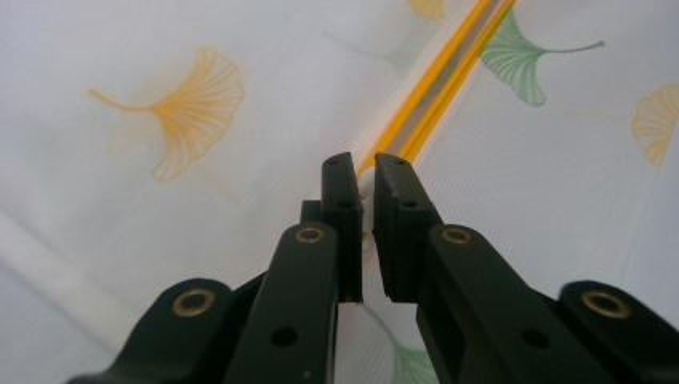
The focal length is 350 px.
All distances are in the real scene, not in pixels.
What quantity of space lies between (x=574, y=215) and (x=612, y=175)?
0.03 m

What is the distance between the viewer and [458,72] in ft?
0.51

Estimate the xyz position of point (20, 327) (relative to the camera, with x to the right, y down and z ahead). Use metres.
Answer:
(-0.099, 0.042, 0.107)

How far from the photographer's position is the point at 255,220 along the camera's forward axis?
0.409 ft

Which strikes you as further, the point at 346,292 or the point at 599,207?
the point at 599,207

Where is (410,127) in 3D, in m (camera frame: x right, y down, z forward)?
(0.029, -0.027, 0.144)

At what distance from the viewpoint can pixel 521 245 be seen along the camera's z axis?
133mm

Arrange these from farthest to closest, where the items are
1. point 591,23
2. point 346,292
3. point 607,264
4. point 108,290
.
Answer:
point 591,23 → point 607,264 → point 108,290 → point 346,292

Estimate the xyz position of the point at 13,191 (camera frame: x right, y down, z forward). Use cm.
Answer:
(-11.2, 0.0, 11.9)

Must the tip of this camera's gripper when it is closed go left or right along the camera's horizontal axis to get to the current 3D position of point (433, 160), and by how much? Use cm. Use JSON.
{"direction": "right", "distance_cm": 2.8}

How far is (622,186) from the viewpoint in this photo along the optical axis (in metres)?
0.15

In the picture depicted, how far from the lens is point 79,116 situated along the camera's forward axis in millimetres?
130

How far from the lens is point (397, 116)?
14.5 cm

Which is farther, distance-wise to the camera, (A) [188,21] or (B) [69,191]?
(A) [188,21]

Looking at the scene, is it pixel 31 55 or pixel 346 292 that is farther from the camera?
pixel 31 55

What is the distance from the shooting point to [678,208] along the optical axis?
0.15m

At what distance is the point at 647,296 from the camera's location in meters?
0.13

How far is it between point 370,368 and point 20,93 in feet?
0.53

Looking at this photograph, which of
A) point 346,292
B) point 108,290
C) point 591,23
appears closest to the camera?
point 346,292

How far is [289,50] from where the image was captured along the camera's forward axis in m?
0.15

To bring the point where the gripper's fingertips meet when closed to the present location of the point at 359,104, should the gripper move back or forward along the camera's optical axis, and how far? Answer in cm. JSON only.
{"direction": "forward", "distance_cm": 3.3}

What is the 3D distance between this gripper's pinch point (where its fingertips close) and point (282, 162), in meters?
0.04

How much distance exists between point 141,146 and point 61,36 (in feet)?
0.20

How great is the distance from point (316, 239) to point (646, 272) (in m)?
0.14

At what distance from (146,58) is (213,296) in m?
0.12

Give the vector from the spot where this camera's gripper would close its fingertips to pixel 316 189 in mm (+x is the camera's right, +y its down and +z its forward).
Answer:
(-19, -3, 19)

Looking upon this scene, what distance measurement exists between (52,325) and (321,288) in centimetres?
10.3
